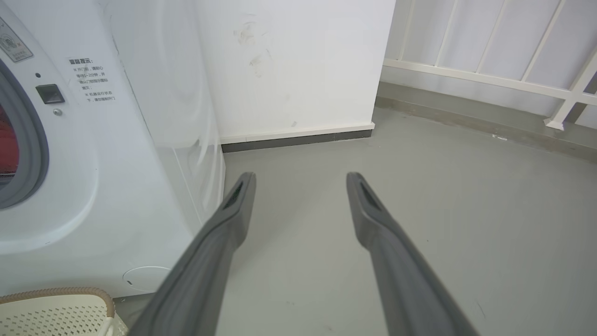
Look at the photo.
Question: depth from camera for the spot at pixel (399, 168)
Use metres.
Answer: Maybe 0.902 m.

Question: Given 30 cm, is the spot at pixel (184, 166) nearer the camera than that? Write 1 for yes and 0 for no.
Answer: 0

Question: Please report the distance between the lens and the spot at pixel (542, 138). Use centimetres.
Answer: It's about 97.9 cm away.

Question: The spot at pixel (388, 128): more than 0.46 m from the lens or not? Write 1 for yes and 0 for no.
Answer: 1

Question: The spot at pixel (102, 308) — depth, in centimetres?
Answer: Its depth is about 40.6 cm.

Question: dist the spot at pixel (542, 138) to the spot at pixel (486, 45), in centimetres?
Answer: ~55.6 cm

